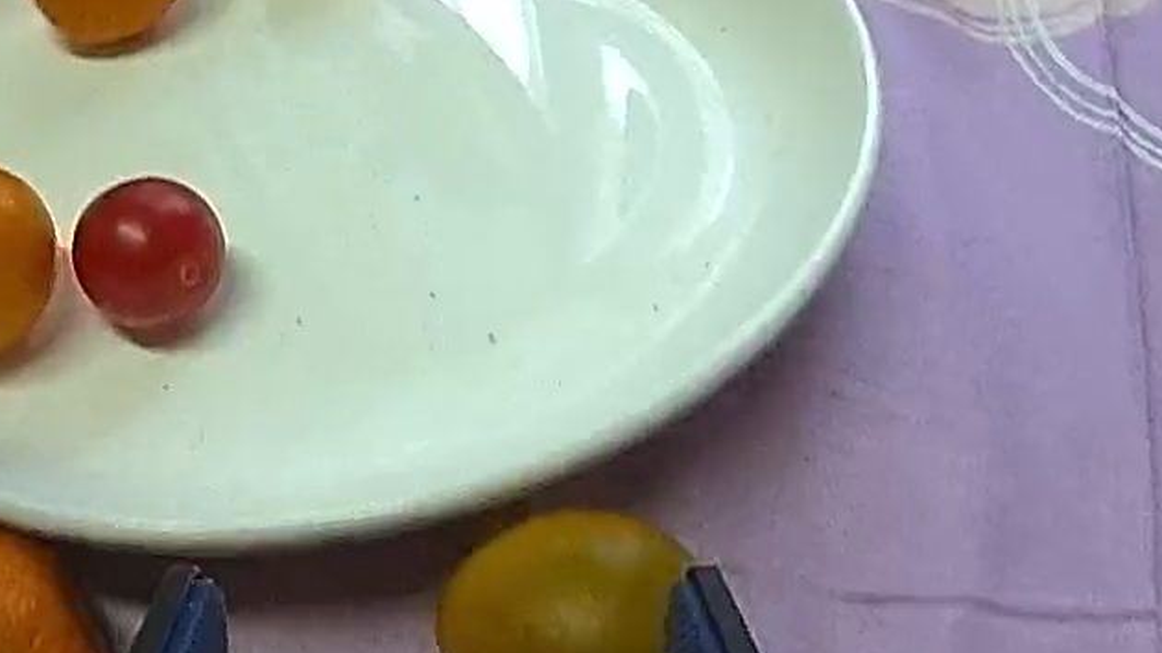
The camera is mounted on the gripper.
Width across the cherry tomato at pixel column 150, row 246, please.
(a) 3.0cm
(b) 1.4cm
(a) 3.0cm

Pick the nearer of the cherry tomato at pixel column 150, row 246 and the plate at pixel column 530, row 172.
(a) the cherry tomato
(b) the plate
(a) the cherry tomato

